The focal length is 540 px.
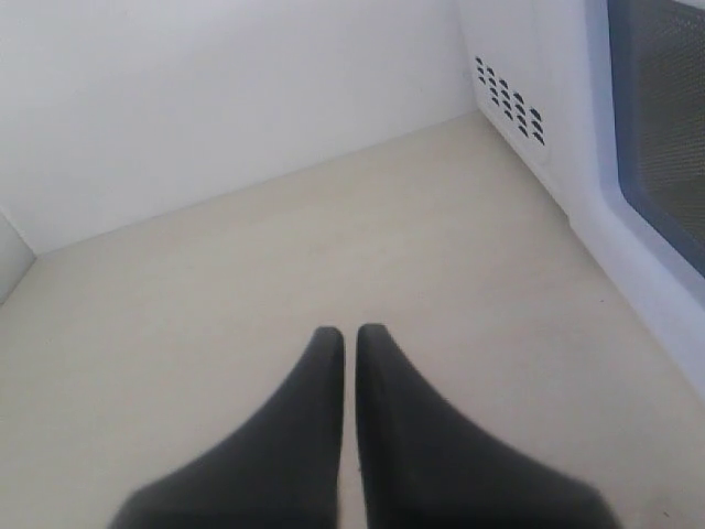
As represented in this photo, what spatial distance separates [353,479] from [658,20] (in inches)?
10.81

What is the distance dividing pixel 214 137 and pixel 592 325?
451mm

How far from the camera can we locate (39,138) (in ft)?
2.006

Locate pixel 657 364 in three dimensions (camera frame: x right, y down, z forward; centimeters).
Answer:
(17.0, 6.9, 30.3)

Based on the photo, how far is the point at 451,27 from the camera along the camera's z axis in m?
0.574

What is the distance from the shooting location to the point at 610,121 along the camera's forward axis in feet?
0.931

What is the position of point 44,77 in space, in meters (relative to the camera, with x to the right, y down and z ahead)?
(-0.322, -0.171, 0.577)

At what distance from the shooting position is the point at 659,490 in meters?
0.253

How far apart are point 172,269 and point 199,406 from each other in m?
0.212

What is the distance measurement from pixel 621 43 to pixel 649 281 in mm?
118

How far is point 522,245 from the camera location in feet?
1.382

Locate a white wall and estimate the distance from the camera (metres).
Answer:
(221, 99), 0.600 metres

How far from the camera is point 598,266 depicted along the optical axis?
378mm

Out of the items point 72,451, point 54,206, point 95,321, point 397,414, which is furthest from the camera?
point 54,206

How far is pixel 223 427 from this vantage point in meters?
0.364

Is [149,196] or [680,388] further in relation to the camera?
[149,196]

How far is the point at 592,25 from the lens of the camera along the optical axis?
0.260 meters

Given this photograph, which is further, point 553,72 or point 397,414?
point 553,72
